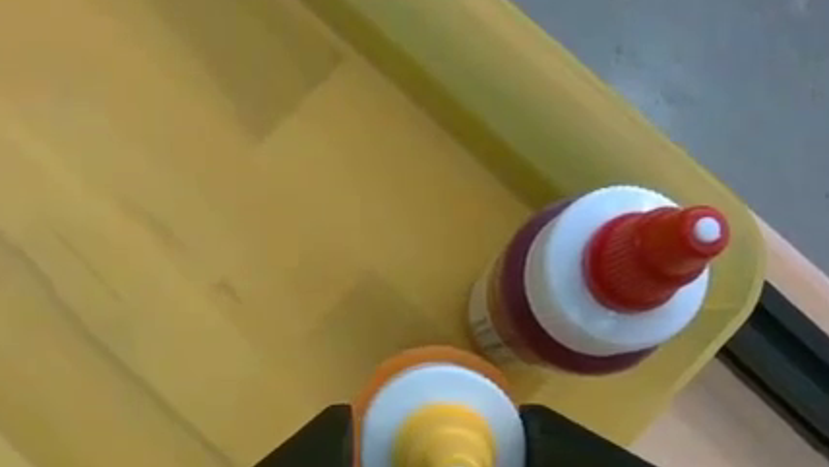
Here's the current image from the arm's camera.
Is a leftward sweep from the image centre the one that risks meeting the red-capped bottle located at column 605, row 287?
no
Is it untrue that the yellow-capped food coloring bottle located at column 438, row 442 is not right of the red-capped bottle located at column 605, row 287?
no
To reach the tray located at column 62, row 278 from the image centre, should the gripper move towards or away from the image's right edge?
away from
